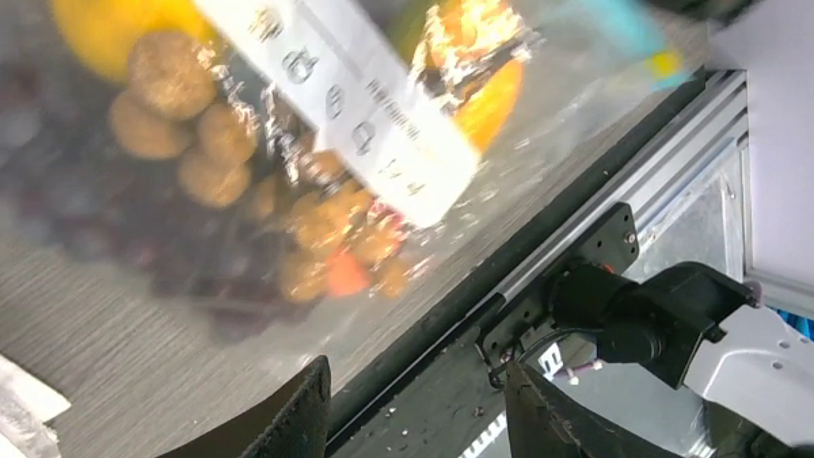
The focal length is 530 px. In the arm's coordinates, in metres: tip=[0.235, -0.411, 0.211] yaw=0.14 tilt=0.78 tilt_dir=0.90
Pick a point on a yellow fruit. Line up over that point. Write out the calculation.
Yellow fruit: pixel (103, 12)
Going straight down, the gripper lands at: (221, 232)
Gap right in the picture ≈ -0.039 m
Gap up in the picture ≈ 0.105 m
Picture right, in the arm's axes = (cos(yaw), sin(yaw)) = (cos(0.14), sin(0.14)) = (0.990, 0.140)
Picture up, in the arm's axes = (-sin(yaw), cos(yaw)) = (-0.140, 0.990)
Move = gap right · picture right + gap up · picture up = -0.039 · (0.990, 0.140) + 0.105 · (-0.140, 0.990) = (-0.053, 0.098) m
Goal = tip + move = (0.235, -0.411) + (-0.053, 0.098) = (0.182, -0.313) m
Length of the move = √((-0.053)² + 0.098²) = 0.111 m
Already lined up (within 0.02 m)? 0.111 ≥ 0.02, so no
